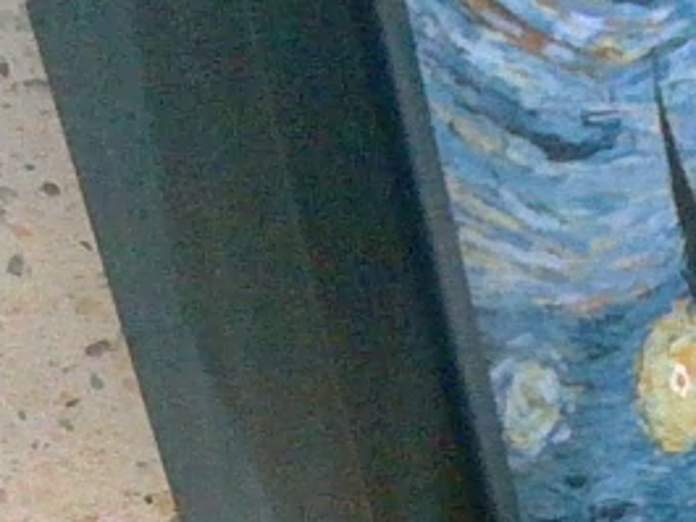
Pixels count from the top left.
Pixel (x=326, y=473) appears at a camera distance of 8.9 centimetres.
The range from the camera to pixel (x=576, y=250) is 7.2 centimetres.
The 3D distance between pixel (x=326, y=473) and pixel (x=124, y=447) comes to 5.2 centimetres.
